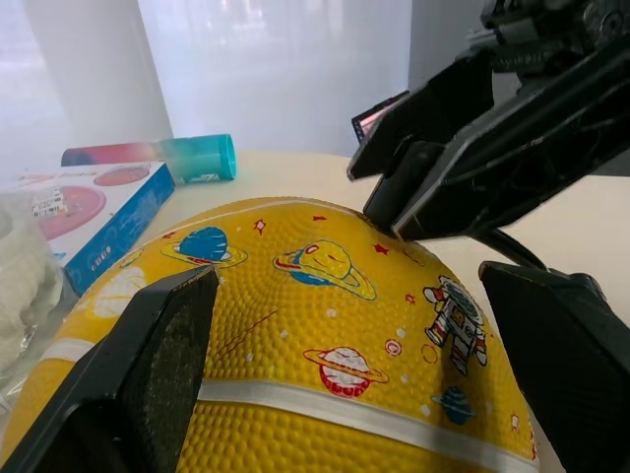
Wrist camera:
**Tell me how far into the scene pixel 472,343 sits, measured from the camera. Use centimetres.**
10.5 cm

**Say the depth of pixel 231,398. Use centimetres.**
8.8 cm

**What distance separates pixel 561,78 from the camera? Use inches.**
3.4 in

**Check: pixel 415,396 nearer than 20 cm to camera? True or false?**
true

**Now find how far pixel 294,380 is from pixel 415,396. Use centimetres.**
2.9 cm

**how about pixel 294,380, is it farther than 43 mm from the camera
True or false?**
true

